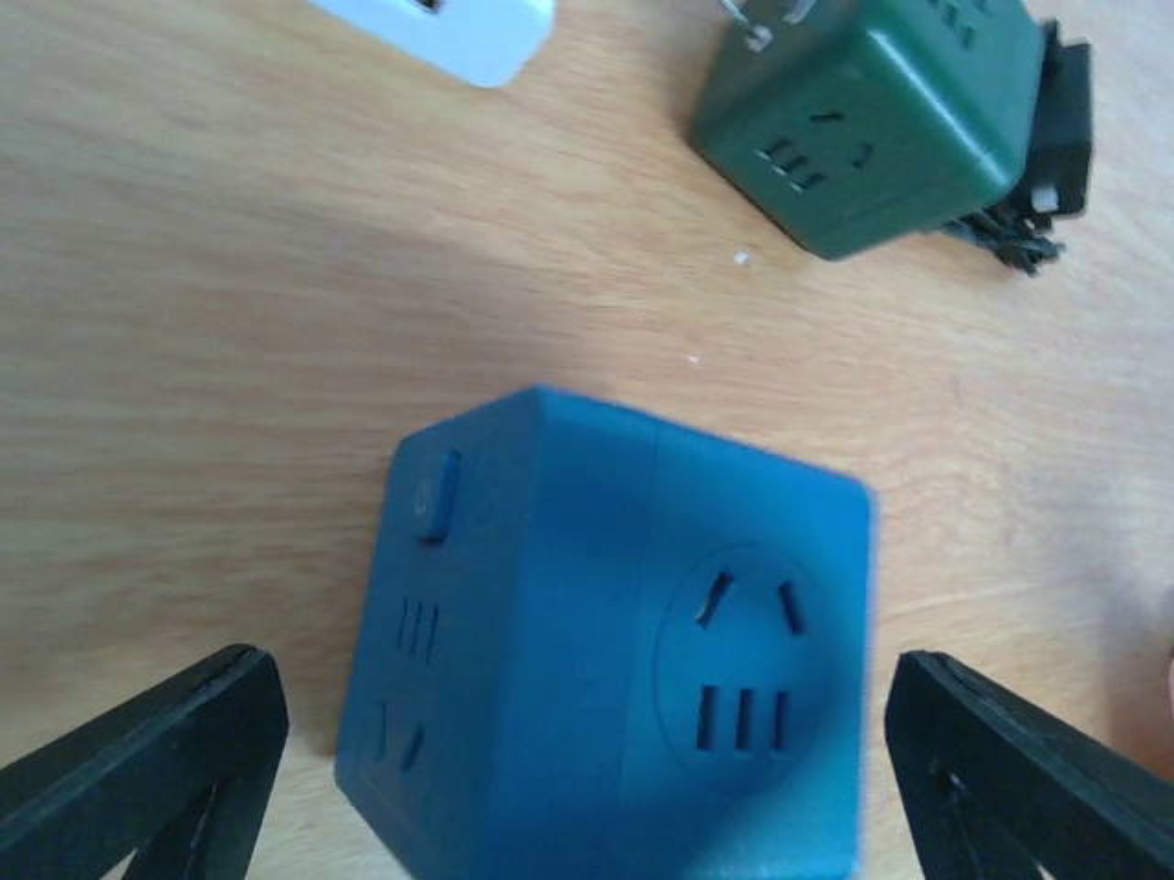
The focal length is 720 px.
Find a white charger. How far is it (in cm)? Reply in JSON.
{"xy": [479, 41], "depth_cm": 13.7}
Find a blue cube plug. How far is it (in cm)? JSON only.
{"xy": [609, 679], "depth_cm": 7.6}
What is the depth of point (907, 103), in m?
0.146
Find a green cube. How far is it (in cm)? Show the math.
Location: (874, 127)
Edge pixels: (690, 129), (1030, 129)
Span in pixels = 1030 - 690 = 340 px
Actual span ≈ 7.6 cm
Distance = focal length · actual span / span in pixels = 720 · 7.6 / 340 = 16.1 cm
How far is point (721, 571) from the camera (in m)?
0.086
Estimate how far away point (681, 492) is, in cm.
8.5
